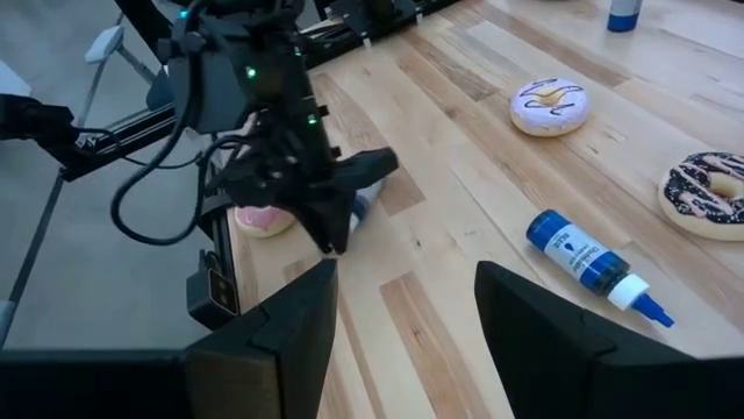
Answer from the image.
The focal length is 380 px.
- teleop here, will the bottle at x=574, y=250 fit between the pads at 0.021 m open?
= no
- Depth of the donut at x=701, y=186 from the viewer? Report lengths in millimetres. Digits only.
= 311
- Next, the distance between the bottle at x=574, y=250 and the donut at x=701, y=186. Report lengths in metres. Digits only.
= 0.123
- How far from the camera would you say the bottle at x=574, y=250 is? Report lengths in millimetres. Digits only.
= 303
